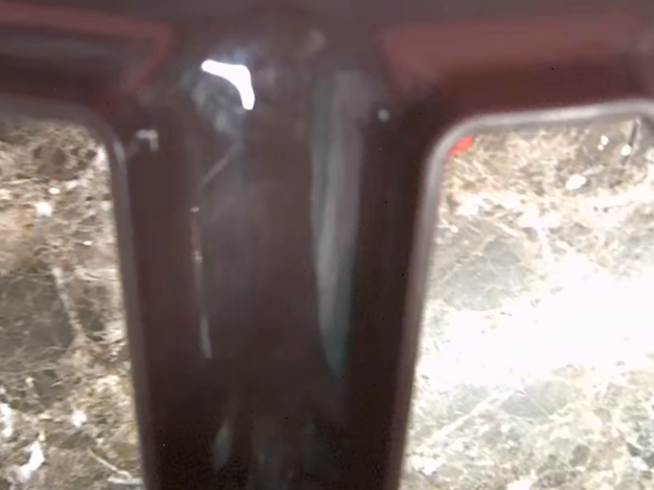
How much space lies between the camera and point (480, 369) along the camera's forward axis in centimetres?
30.3

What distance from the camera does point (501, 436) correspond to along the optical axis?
0.31 metres

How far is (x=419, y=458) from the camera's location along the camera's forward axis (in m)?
0.32

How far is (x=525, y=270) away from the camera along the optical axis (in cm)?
29.2

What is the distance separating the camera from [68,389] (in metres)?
0.33

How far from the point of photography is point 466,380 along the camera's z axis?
0.30 meters

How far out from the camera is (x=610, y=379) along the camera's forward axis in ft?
0.97

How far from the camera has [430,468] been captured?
316 mm

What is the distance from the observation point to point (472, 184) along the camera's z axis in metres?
0.29
